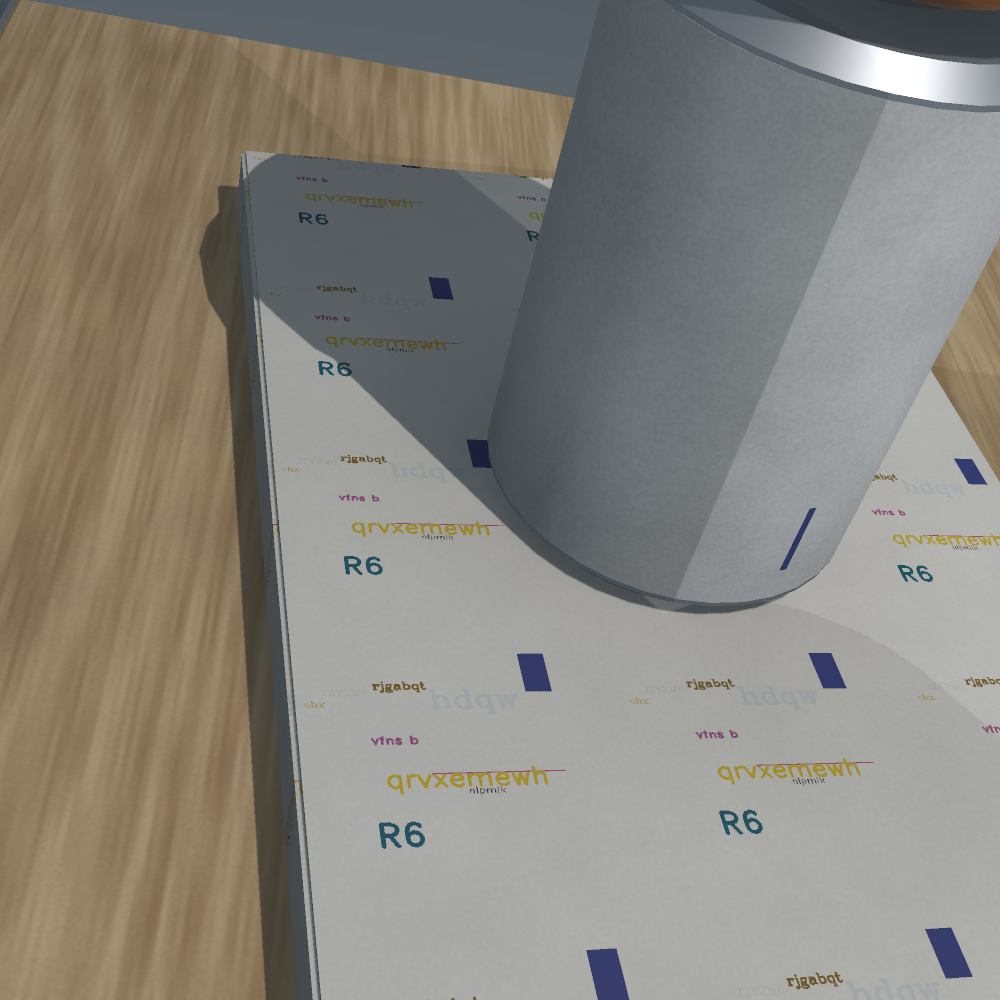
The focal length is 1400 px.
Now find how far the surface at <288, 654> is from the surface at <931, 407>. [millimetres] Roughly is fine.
170 millimetres
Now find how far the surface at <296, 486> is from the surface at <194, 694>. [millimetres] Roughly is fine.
44 millimetres
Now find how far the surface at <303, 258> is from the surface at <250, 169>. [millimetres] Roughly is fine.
38 millimetres
